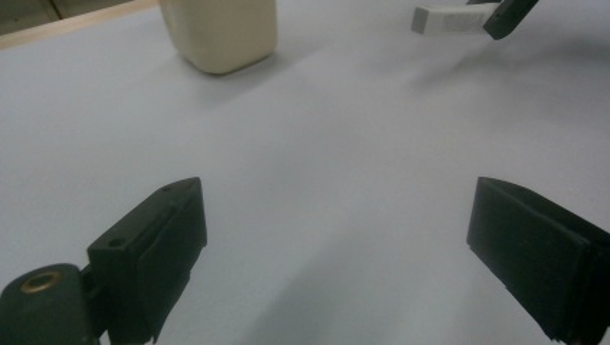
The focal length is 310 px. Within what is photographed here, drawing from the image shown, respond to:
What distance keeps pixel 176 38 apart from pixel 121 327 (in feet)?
0.856

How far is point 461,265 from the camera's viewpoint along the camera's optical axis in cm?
15.6

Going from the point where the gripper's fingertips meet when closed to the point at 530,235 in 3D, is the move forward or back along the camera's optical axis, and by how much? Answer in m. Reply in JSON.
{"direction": "back", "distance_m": 0.040}

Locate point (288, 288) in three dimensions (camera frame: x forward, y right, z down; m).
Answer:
(0.148, -0.007, 0.055)

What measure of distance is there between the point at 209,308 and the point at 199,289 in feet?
0.036

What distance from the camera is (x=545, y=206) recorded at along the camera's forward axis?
7.3cm

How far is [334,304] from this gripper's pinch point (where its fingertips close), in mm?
63

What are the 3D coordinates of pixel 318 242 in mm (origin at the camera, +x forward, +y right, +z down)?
(164, 8, 37)

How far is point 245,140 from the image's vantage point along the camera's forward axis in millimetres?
216

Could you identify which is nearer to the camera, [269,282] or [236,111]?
[269,282]

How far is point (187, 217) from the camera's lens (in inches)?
3.27

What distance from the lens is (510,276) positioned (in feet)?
0.258

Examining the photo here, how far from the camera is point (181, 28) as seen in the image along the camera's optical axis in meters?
0.244

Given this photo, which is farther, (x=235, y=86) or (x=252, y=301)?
(x=235, y=86)

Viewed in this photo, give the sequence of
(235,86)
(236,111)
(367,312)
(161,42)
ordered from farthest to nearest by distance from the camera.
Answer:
(161,42)
(235,86)
(236,111)
(367,312)

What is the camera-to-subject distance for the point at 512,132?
22.4 cm

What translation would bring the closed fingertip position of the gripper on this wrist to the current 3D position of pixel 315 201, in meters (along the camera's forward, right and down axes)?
(0.069, -0.004, 0.011)

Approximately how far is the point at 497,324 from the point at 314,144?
140mm

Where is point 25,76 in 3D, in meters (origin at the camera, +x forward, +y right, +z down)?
(0.269, -0.243, -0.083)

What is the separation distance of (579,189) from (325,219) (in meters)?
0.159

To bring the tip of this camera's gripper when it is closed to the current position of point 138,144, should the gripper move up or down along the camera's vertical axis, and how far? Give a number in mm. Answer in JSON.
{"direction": "up", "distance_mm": 26}

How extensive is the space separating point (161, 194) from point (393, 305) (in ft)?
0.374

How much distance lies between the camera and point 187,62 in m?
0.286

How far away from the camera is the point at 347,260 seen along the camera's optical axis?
0.157m

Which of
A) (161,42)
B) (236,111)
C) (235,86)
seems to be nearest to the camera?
(236,111)

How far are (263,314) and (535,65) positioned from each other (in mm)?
321

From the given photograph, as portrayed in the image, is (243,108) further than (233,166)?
Yes
